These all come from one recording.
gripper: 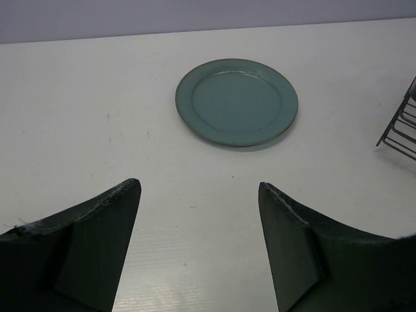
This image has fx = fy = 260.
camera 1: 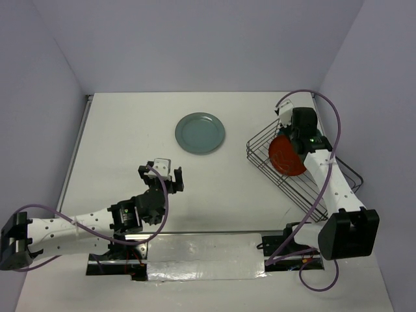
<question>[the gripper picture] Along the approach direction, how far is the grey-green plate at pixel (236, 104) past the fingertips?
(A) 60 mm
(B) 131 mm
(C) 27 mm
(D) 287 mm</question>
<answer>D</answer>
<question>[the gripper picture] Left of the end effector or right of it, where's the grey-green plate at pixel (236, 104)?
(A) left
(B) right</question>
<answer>B</answer>
